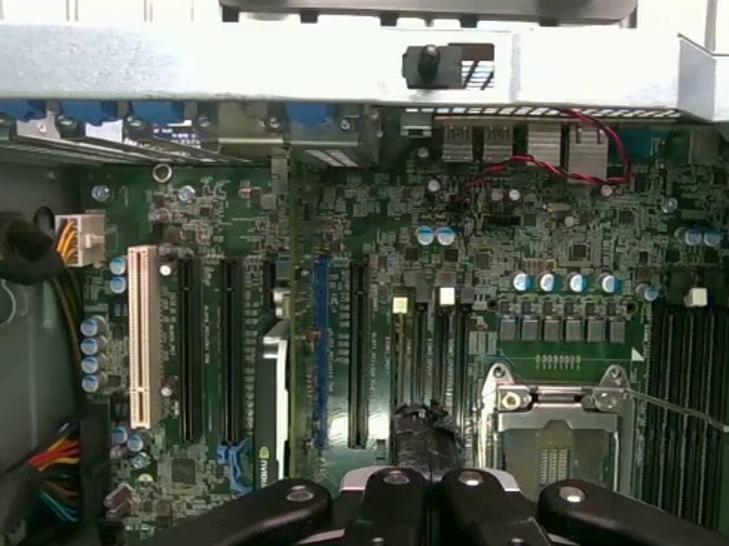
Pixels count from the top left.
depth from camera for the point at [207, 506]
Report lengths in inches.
11.7 inches
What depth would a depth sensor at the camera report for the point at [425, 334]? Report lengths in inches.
11.0 inches
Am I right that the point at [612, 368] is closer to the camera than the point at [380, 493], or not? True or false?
false
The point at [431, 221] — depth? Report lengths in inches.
10.9 inches
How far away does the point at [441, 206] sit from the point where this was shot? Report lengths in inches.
10.8 inches
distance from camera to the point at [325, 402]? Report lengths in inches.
11.3 inches
